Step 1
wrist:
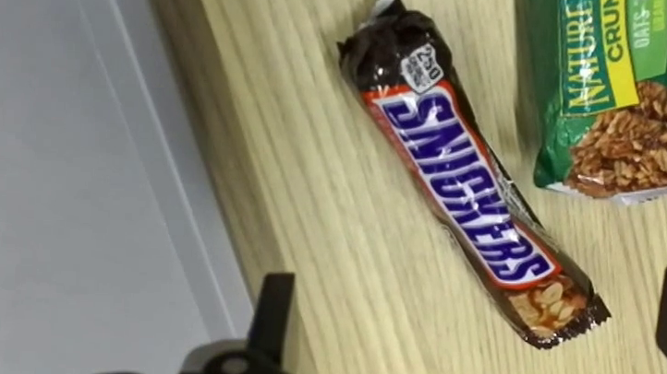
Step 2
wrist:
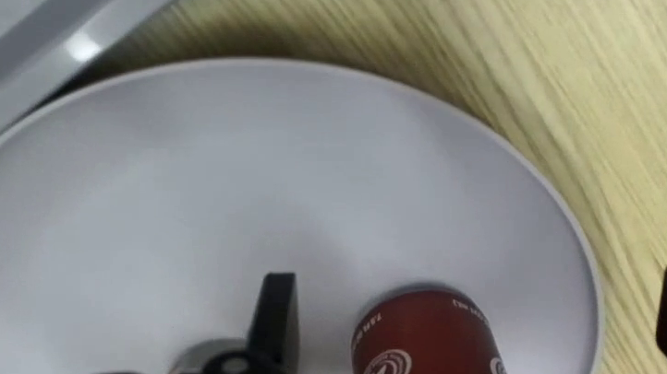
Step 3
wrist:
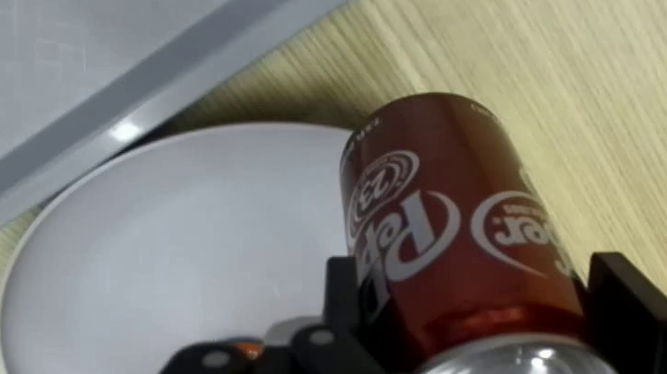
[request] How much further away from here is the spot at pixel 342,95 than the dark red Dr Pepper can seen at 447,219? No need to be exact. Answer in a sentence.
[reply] The depth of the spot at pixel 342,95 exceeds that of the dark red Dr Pepper can seen at 447,219 by 0.13 meters.
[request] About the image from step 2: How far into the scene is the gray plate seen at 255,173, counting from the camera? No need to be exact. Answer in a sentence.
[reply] The picture puts the gray plate seen at 255,173 at a depth of 0.24 meters.
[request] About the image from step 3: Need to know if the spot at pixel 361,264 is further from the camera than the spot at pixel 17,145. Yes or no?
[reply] No
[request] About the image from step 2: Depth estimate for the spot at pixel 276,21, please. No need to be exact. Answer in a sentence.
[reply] The picture puts the spot at pixel 276,21 at a depth of 0.21 meters.
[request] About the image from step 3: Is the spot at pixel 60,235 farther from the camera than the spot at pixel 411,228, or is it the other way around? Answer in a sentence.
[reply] Between the spot at pixel 60,235 and the spot at pixel 411,228, the object deeper in the scene is the spot at pixel 60,235.
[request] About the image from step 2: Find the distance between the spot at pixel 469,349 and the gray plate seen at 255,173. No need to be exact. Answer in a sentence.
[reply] Between the spot at pixel 469,349 and the gray plate seen at 255,173, the distance is 0.10 meters.
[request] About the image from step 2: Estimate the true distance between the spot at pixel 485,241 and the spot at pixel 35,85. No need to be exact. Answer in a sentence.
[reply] A straight line from the spot at pixel 485,241 to the spot at pixel 35,85 would be 0.16 meters long.
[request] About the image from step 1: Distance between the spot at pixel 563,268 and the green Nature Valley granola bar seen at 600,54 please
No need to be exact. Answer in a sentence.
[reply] The spot at pixel 563,268 and the green Nature Valley granola bar seen at 600,54 sit about 0.07 meters from each other.
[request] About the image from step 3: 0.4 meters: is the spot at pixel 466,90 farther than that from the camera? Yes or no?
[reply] No
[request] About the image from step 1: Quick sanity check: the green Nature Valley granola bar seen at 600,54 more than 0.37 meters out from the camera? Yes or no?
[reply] No
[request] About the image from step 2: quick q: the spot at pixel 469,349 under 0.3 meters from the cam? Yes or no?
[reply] Yes
